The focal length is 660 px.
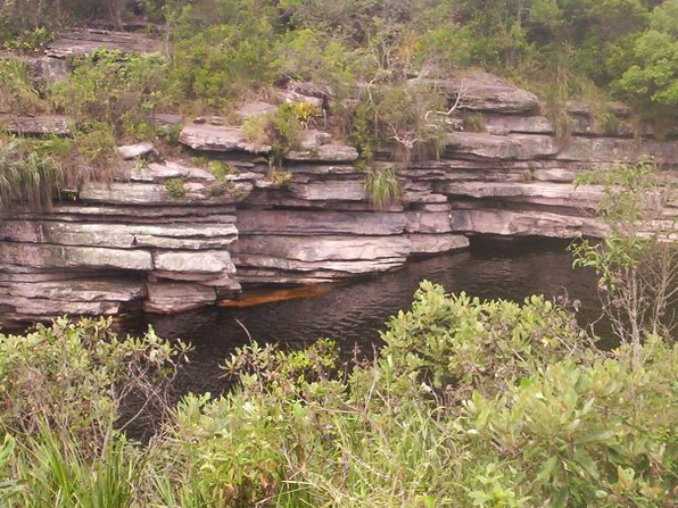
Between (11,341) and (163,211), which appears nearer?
(11,341)

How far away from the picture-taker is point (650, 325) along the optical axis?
11.5m

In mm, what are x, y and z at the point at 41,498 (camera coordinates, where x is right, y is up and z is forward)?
(-1545, -1260, 3455)

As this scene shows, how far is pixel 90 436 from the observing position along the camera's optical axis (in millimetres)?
4964

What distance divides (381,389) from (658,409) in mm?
2183

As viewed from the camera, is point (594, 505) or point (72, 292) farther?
point (72, 292)

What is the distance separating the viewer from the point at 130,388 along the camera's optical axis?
551 centimetres

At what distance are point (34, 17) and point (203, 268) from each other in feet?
28.7

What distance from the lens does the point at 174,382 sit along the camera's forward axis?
10913mm

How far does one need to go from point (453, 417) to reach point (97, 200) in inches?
408

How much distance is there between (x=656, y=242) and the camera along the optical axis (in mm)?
7560

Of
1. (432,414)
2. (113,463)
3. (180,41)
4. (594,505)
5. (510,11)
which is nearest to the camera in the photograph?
(594,505)

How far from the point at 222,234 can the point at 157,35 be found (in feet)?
26.8

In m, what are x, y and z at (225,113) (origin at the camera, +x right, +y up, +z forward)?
(-2.82, 3.51, 16.08)

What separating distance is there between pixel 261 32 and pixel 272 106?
106 inches

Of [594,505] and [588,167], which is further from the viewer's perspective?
[588,167]

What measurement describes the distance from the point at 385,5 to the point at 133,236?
37.8 ft

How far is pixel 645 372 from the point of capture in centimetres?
395

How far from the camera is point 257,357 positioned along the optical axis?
592cm

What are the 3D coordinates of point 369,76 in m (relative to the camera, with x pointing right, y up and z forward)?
(0.81, 4.90, 18.01)

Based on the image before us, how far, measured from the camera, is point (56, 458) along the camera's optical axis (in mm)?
3585

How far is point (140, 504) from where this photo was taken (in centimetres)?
381

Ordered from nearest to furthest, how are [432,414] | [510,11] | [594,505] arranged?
1. [594,505]
2. [432,414]
3. [510,11]
